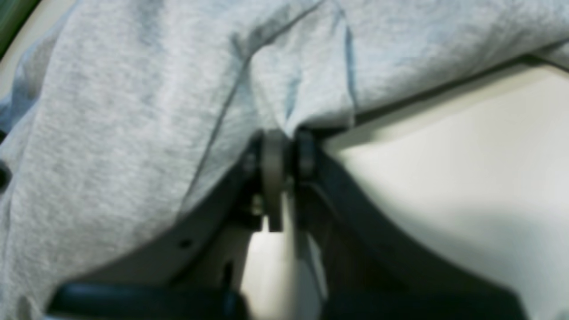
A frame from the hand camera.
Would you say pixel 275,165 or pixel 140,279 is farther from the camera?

pixel 275,165

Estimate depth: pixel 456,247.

109 millimeters

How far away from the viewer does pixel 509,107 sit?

112 millimeters

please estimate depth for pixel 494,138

112 millimeters

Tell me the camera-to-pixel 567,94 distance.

106 millimeters

